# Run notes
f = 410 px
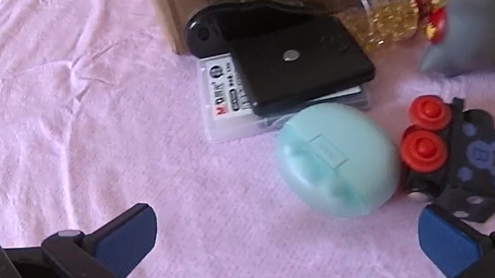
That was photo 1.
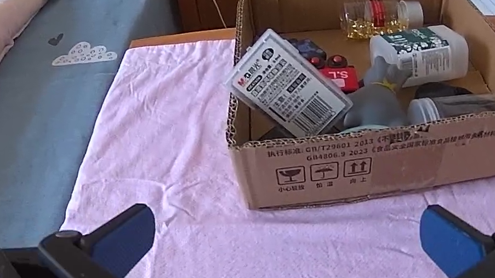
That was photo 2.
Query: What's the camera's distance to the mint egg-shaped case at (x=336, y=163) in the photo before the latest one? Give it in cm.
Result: 17.0
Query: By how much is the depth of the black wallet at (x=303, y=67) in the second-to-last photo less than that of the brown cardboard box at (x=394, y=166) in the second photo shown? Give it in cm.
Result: 8.3
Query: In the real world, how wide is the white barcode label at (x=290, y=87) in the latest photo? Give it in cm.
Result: 5.1
